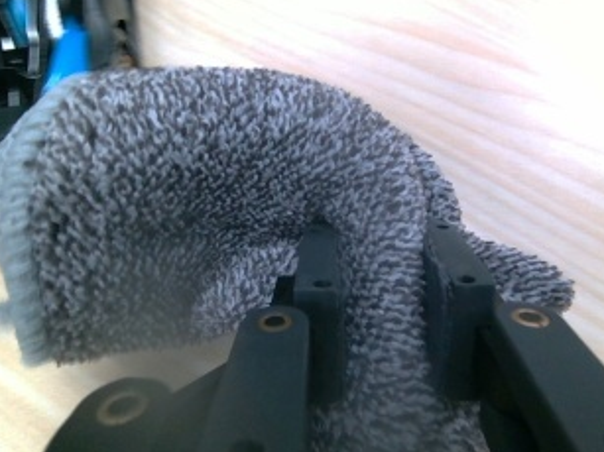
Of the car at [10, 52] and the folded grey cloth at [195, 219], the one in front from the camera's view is the folded grey cloth.
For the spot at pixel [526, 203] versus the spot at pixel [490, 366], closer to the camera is the spot at pixel [490, 366].
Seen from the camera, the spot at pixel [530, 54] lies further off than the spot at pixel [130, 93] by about 0.076m.
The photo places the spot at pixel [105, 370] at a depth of 0.112m.
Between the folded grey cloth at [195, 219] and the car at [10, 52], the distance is 0.090m.
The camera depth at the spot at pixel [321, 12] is 0.165m.
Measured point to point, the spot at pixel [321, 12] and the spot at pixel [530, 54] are 0.081m apart.
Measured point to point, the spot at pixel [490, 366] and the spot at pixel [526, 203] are 0.087m apart.
